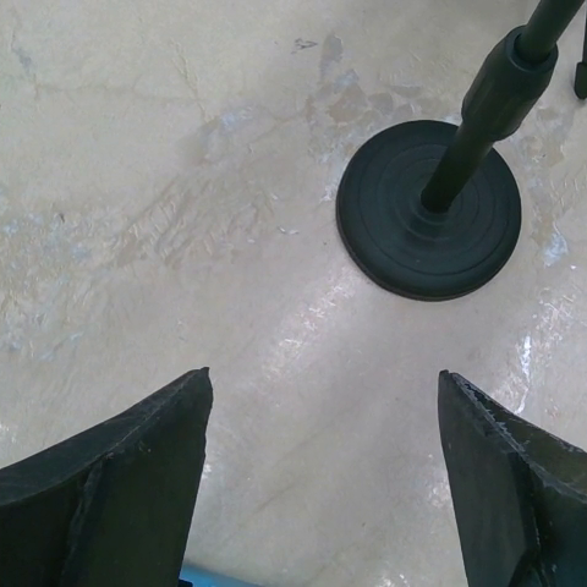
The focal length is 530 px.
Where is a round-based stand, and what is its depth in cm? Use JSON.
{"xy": [432, 256], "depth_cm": 30.3}
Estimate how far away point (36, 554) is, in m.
0.06
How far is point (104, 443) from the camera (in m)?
0.09
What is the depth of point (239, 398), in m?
0.28
